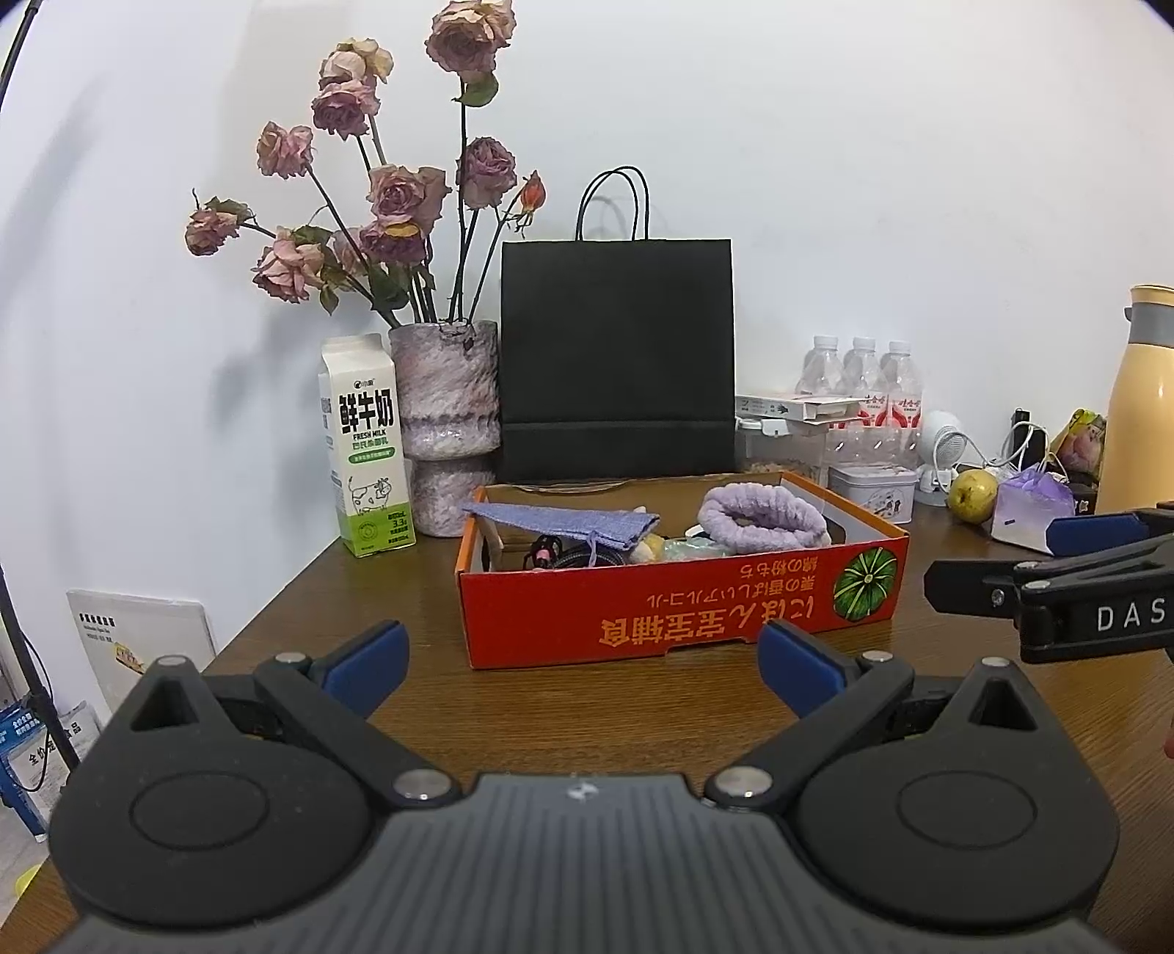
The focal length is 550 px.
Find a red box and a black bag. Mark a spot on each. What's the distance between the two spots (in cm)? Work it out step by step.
Red box: pixel (683, 610), depth ≈ 35.1 cm
Black bag: pixel (617, 360), depth ≈ 57.8 cm
Gap across the image ≈ 22.0 cm
Depth gap = 57.8 - 35.1 = 22.7 cm
Straight-line distance = sqrt(gap across the image^2 + depth gap^2) = sqrt(22.0^2 + 22.7^2) = 31.6 cm
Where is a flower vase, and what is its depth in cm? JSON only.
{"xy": [445, 397], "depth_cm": 56.4}
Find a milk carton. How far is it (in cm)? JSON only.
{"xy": [364, 448], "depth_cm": 54.0}
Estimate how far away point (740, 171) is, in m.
0.63
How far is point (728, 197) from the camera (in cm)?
63.6
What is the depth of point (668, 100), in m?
0.60
